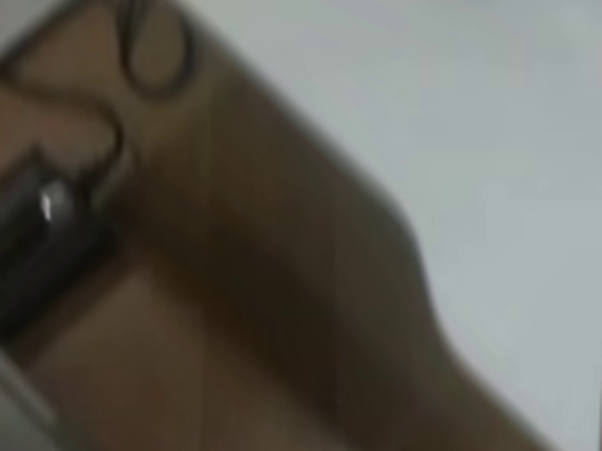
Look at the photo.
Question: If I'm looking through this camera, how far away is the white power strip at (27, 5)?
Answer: 140.9 centimetres

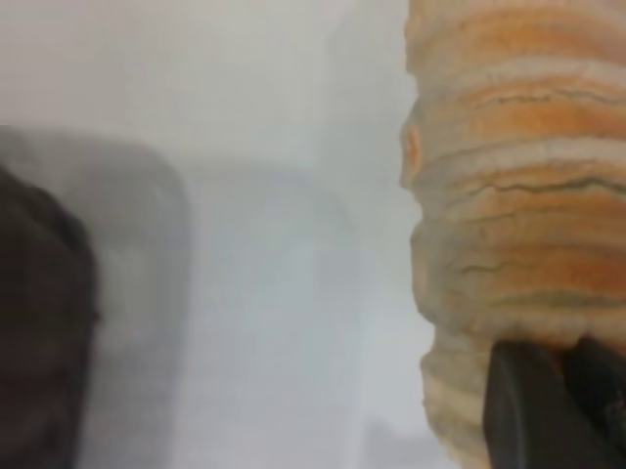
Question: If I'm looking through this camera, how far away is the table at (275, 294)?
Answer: 22.7 centimetres

